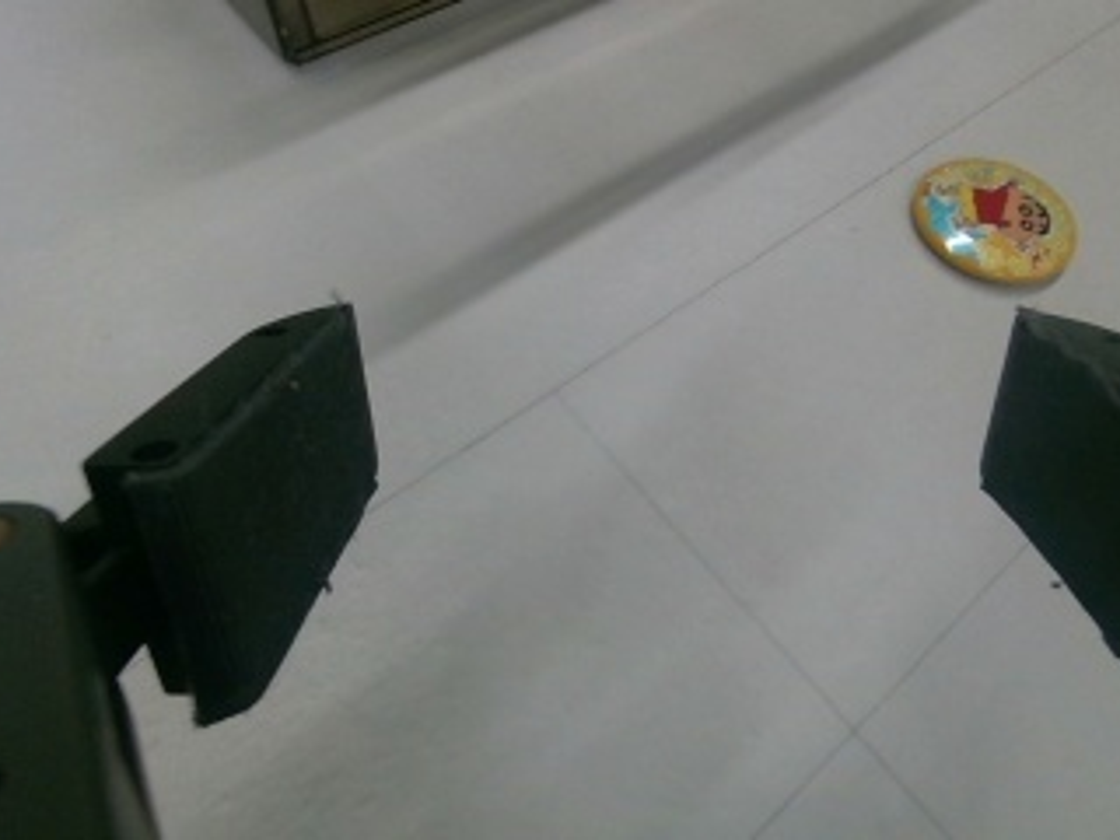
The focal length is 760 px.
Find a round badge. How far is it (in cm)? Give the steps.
Position in the image: (992, 218)
Endpoints: (914, 195), (1074, 248)
Size in pixels = sqrt((1074 - 914)^2 + (248 - 195)^2) = 169 px
Actual size ≈ 4.4 cm
Distance from the camera = focal length * actual size / size in pixels = 760 * 4.4 / 169 = 19.8 cm
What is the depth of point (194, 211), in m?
0.184
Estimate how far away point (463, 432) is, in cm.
16.3
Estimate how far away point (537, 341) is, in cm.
17.6
